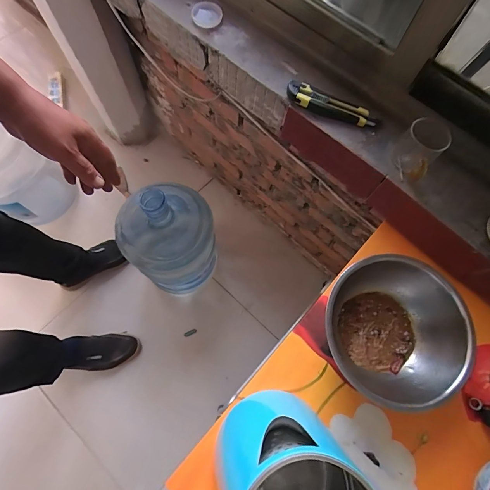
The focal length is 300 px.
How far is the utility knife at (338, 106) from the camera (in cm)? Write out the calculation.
Edge pixels: (286, 87), (376, 126)
Physical span across the view ≈ 16.6 cm
Apparent span = √((376 - 286)² + (126 - 87)²) = 98 px
Distance from the camera = focal length · physical span / apparent span = 300 · 16.6 / 98 = 50.8 cm
